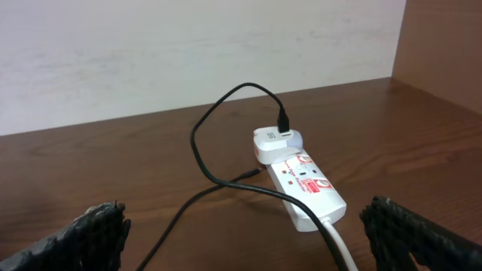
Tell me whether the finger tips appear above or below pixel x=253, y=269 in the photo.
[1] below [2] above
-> [2]
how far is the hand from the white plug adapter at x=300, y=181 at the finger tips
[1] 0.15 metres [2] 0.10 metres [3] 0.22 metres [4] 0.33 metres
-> [3]
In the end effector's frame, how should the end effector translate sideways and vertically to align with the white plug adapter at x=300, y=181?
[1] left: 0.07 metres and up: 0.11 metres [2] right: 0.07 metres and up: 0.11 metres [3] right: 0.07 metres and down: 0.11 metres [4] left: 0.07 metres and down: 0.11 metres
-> [3]
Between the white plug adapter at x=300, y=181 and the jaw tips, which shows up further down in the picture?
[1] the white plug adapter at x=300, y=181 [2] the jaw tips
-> [2]
